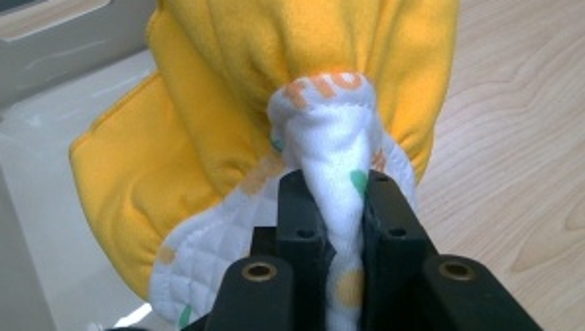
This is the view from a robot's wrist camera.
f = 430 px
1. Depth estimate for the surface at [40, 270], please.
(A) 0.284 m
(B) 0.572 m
A
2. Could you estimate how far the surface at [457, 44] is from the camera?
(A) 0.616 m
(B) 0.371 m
B
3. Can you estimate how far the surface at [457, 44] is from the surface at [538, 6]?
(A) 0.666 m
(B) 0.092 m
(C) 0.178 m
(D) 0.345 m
B
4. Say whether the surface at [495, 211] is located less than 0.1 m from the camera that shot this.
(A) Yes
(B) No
B
